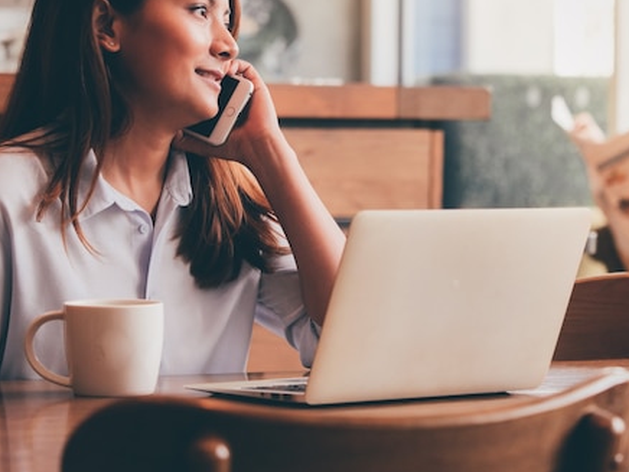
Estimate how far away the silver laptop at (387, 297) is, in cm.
190.6
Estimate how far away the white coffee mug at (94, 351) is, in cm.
205.6
